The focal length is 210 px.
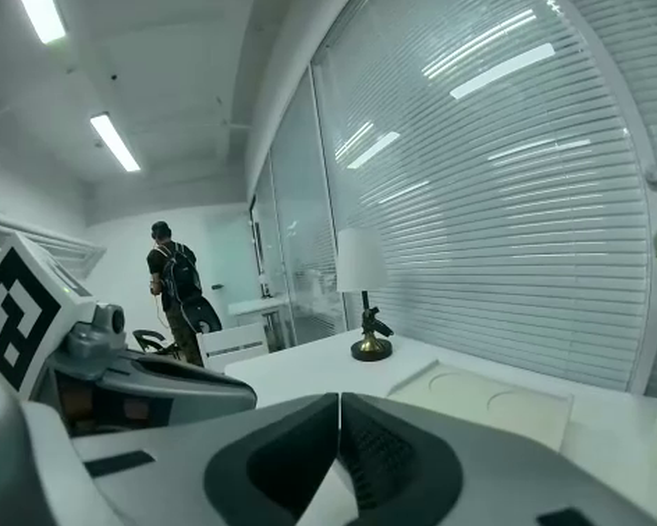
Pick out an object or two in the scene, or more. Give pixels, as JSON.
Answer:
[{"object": "person", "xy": [171, 283]}]

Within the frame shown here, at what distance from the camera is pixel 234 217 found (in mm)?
3975

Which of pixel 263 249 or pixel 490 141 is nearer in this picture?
pixel 490 141

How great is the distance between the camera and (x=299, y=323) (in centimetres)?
202.6

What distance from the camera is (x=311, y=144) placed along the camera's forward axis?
1.26 meters

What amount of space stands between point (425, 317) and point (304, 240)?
1.12 meters

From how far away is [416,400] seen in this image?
0.26 meters

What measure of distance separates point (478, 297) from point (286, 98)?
1.98 metres

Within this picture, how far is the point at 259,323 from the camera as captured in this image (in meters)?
1.21

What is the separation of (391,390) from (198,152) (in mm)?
4761

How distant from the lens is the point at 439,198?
0.56 meters

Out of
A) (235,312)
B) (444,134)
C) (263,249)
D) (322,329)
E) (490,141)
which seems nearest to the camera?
(490,141)

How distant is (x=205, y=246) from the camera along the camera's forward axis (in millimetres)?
3768

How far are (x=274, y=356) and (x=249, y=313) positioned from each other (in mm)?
1739

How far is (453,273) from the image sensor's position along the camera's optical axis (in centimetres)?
54.7

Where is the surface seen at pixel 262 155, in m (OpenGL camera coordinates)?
(-0.839, 1.381, -2.514)

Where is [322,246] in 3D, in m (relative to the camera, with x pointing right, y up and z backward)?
(-0.039, 0.100, -1.304)

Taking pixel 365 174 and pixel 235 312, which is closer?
pixel 365 174
